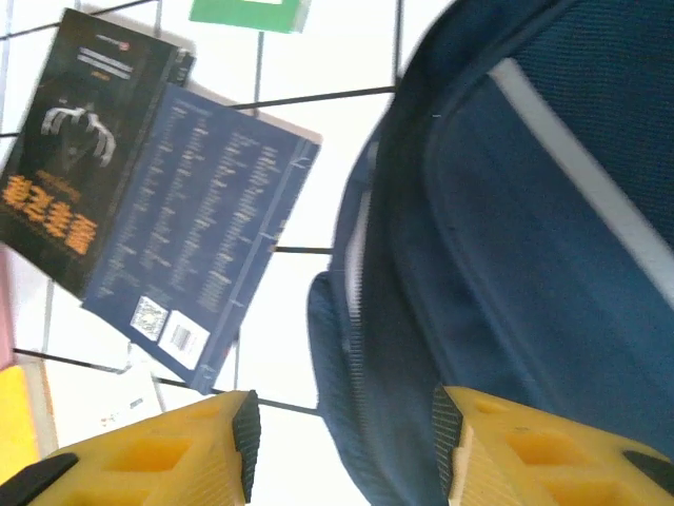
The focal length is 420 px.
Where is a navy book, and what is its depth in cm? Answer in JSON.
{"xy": [218, 178], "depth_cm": 28.4}
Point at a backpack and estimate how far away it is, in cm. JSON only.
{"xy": [501, 266], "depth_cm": 16.8}
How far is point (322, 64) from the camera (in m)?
0.270
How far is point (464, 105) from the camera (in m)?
0.179
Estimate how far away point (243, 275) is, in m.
0.273
